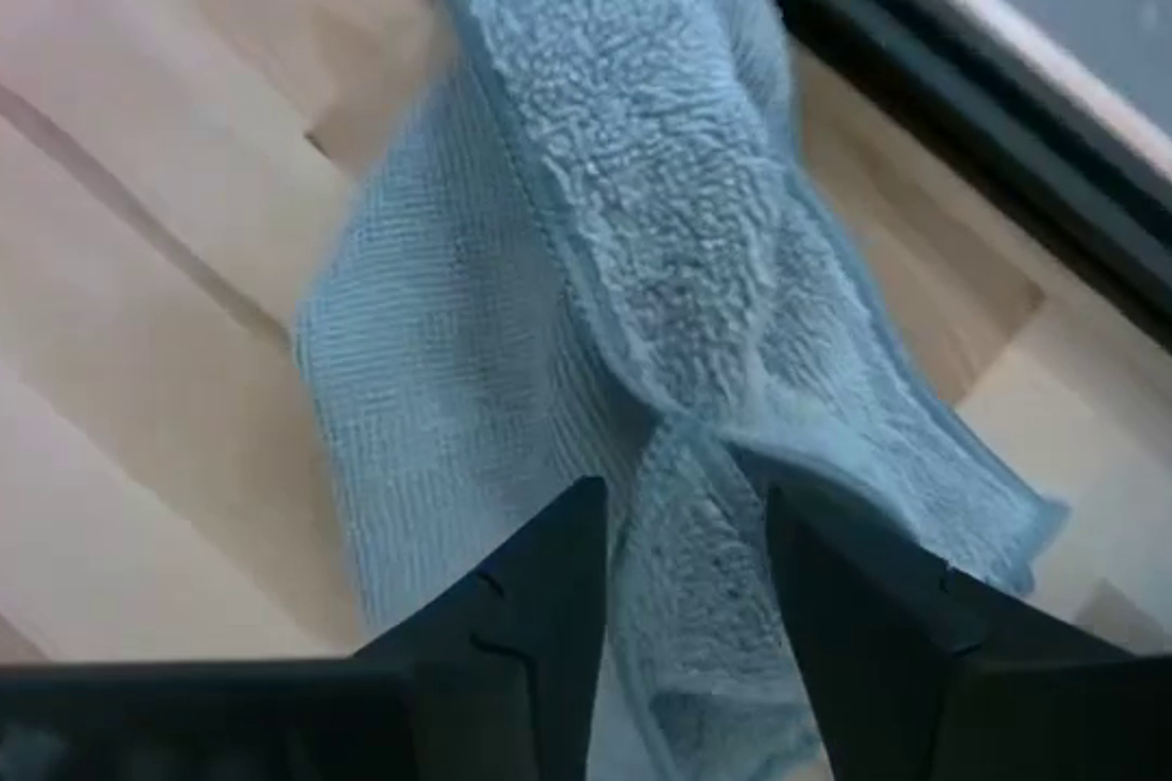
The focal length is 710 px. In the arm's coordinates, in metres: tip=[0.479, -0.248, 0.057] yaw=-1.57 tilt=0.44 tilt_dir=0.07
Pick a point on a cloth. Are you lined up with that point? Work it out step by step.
Cloth: pixel (591, 311)
Spot straight below the gripper: (708, 510)
Offset right in the image ~ -0.018 m
Offset up in the image ~ 0.033 m
Image right, in the arm's axes = (cos(yaw), sin(yaw)) = (cos(-1.57), sin(-1.57)) = (0.001, -1.000)
Image up, in the arm's axes = (-sin(yaw), cos(yaw)) = (1.000, 0.001)
Move = offset right * image right + offset up * image up = -0.018 * (0.001, -1.000) + 0.033 * (1.000, 0.001) = (0.033, 0.018) m
Target = tip + move = (0.479, -0.248) + (0.033, 0.018) = (0.512, -0.230) m
Length of the move = sqrt(0.033**2 + 0.018**2) = 0.038 m
Lined up (within 0.02 m)? 0.038 >= 0.02, so no
